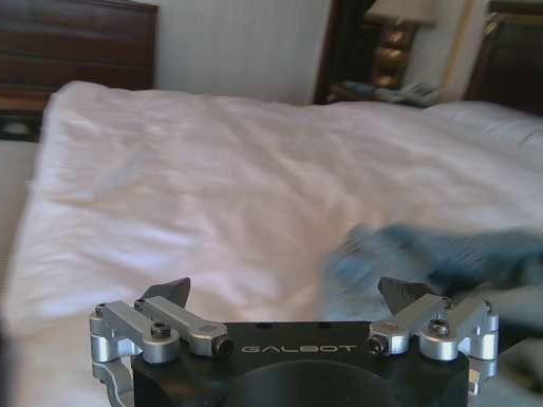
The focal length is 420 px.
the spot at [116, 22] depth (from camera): 2.68 metres
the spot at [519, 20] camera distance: 2.08 metres
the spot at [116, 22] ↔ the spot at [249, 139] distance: 2.06 metres
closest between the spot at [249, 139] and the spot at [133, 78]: The spot at [249, 139]
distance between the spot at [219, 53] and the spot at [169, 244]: 3.23 metres
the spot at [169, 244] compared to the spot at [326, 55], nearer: The spot at [169, 244]
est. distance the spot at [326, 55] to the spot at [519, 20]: 1.93 metres
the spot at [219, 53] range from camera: 3.53 metres
